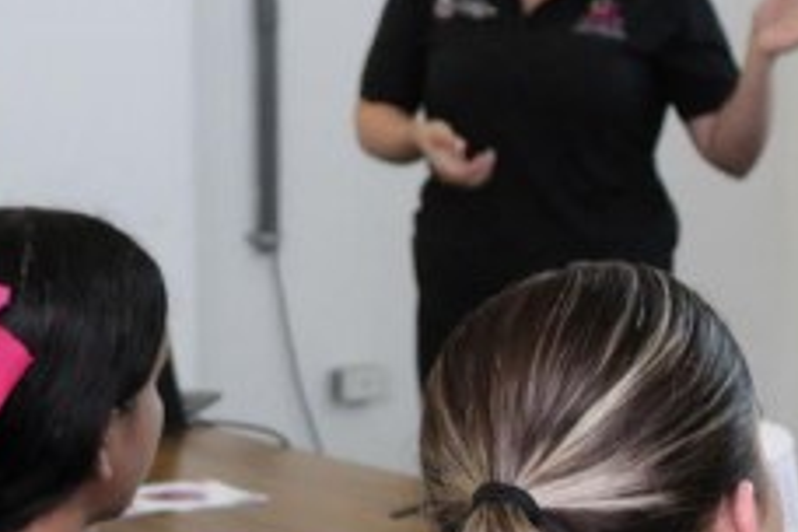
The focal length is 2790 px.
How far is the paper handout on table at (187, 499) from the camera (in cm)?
363.1
